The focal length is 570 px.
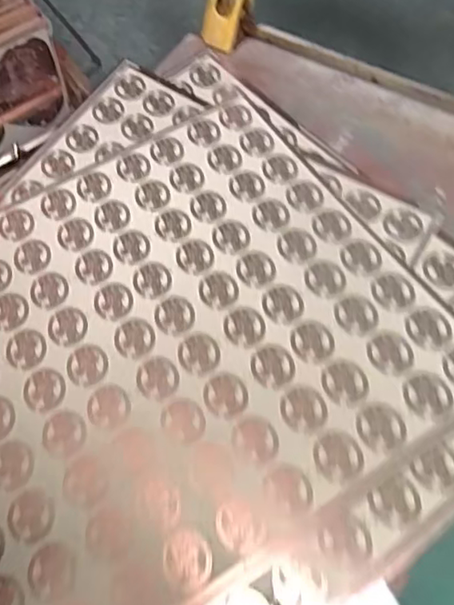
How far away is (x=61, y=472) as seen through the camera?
0.479 metres

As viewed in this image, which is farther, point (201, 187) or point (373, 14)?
point (373, 14)

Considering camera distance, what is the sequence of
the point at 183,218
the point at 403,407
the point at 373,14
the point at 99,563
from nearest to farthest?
the point at 99,563 < the point at 403,407 < the point at 183,218 < the point at 373,14

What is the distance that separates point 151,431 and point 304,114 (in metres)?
0.447

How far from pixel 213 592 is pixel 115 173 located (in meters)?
0.380

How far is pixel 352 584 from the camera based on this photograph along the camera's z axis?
1.528 feet

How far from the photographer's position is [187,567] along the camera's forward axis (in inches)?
18.09

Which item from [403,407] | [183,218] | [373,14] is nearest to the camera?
[403,407]

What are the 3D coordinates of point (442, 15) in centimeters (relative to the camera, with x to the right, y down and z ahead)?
(39.3, -53.3, 104.2)

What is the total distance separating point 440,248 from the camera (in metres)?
0.579

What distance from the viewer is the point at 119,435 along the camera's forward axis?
498 mm

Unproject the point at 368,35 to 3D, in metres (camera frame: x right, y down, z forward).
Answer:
(0.259, -0.498, 1.034)

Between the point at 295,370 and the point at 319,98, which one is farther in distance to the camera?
the point at 319,98

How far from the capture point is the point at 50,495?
1.542 feet

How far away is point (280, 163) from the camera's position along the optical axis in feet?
2.008

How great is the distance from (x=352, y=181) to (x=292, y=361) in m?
0.207

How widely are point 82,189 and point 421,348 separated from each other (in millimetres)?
352

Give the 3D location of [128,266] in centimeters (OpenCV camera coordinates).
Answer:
(-9.8, -3.8, 55.4)

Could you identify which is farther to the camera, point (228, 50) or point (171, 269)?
point (228, 50)

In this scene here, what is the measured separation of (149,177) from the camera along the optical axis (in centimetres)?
59.2

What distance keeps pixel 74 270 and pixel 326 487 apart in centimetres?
28.3

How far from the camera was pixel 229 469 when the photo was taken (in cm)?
48.9

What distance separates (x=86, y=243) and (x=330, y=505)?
0.306 m
